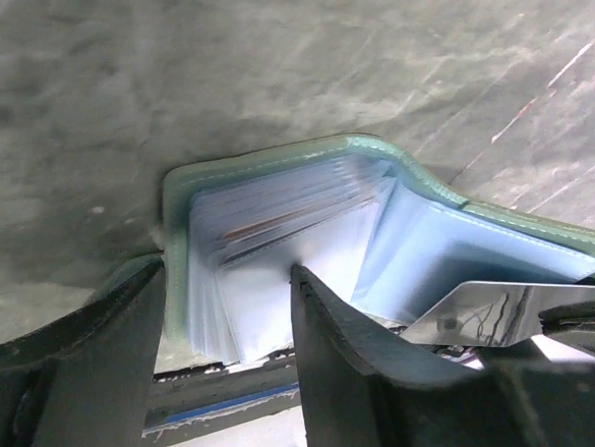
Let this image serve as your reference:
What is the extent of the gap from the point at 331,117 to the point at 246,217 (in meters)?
0.038

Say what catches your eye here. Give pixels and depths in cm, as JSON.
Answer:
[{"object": "sleeves", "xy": [227, 274], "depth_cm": 13.6}, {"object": "card holder", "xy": [425, 248], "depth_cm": 17.5}]

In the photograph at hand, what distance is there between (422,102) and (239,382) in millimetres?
215

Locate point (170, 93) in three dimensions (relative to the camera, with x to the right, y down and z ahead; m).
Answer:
(-0.029, -0.030, 0.098)

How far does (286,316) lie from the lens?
0.167m

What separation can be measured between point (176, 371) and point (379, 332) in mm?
169

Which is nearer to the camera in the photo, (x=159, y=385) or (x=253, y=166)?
(x=253, y=166)

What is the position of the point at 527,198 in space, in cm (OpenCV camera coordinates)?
(13.0, -1.5, 26.6)

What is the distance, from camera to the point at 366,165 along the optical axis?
5.62 inches

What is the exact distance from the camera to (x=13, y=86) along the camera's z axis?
0.258 feet

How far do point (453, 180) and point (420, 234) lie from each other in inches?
1.79

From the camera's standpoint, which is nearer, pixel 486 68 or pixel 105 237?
pixel 105 237

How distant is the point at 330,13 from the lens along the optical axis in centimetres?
10.3

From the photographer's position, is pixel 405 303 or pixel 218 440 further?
pixel 218 440

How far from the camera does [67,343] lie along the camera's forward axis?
75 millimetres

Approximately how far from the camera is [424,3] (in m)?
0.115

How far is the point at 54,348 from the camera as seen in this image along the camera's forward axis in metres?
0.072

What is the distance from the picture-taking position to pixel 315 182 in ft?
0.438
